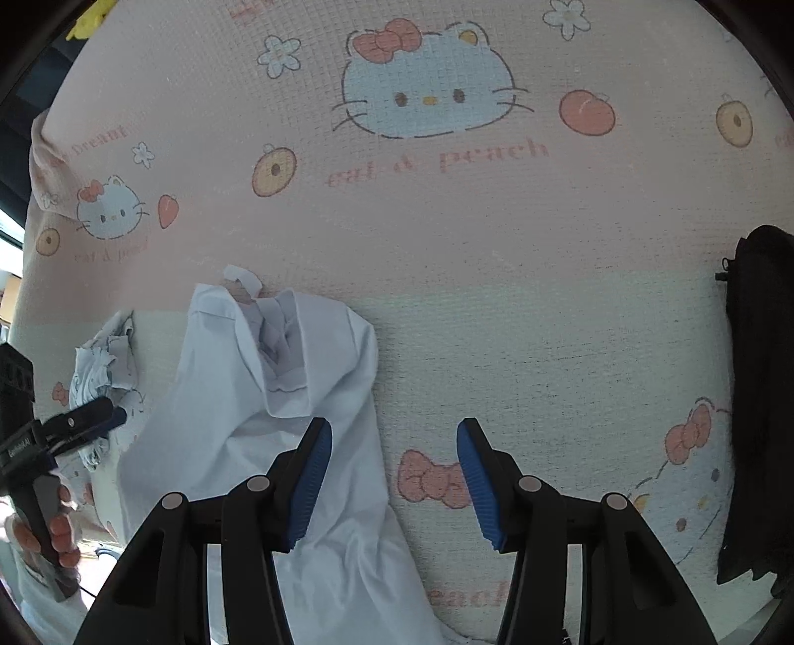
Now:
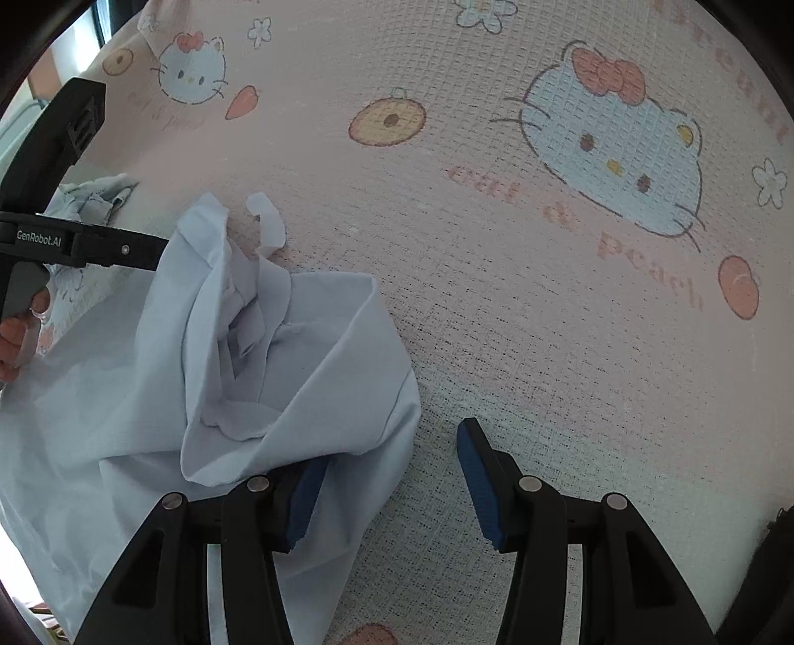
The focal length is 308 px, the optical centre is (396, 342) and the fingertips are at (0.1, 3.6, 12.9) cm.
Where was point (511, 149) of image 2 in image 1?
[356, 140]
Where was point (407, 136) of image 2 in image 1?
[291, 174]
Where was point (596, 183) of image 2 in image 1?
[424, 121]
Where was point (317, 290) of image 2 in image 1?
[291, 297]
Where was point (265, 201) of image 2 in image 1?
[235, 269]
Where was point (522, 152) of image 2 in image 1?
[363, 138]
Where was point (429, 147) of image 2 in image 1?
[307, 173]
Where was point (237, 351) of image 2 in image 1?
[271, 351]
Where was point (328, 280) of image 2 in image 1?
[294, 290]
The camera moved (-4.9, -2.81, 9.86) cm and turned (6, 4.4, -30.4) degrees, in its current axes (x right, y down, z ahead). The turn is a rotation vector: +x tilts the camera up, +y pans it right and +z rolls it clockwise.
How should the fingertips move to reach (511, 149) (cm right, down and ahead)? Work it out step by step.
In image 1: (356, 140)
Lens distortion: too large to triangulate
Depth by eye ≈ 19.7 cm
Right of the camera ≈ 9.2 cm
Down from the camera ≈ -15.3 cm
Offset = (right, down, depth) - fingertips = (9.2, -15.3, 19.7) - (0.1, 3.6, 12.9) = (9.1, -18.9, 6.8) cm
Between the fingers? no
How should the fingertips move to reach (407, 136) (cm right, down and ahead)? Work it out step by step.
In image 1: (291, 174)
Lens distortion: too large to triangulate
Depth by eye ≈ 21.6 cm
Right of the camera ≈ 0.9 cm
Down from the camera ≈ -17.2 cm
Offset = (right, down, depth) - fingertips = (0.9, -17.2, 21.6) - (0.1, 3.6, 12.9) = (0.8, -20.8, 8.7) cm
Between the fingers? no
